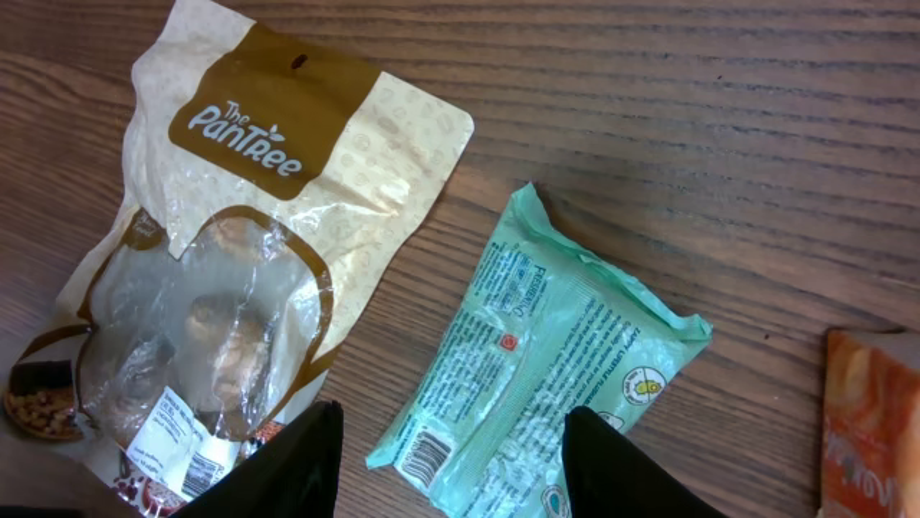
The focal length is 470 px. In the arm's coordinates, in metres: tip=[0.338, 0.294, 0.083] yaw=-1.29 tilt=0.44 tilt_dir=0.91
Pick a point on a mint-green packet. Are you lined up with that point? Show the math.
Mint-green packet: at (567, 338)
Where the gripper would land: (508, 345)
Offset right in the image ≈ 0.019 m
Offset up in the image ≈ 0.005 m
Image right, in the arm's axes = (cos(yaw), sin(yaw)) = (cos(-1.29), sin(-1.29)) = (0.277, -0.961)
Image up, in the arm's axes = (-sin(yaw), cos(yaw)) = (0.961, 0.277)
Move = offset right · image right + offset up · image up = 0.019 · (0.277, -0.961) + 0.005 · (0.961, 0.277) = (0.010, -0.017) m
Target = tip + move = (0.338, 0.294) + (0.010, -0.017) = (0.348, 0.277) m
Length of the move = √(0.010² + (-0.017)²) = 0.01972 m
Lined up (within 0.02 m)? 0.01972 < 0.02, so yes
